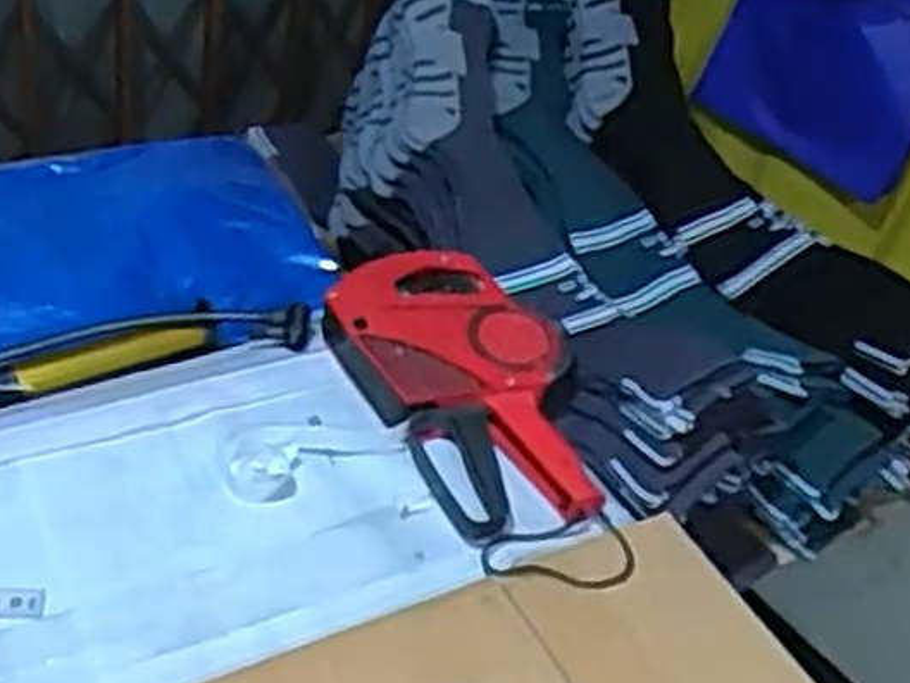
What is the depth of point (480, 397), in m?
0.819
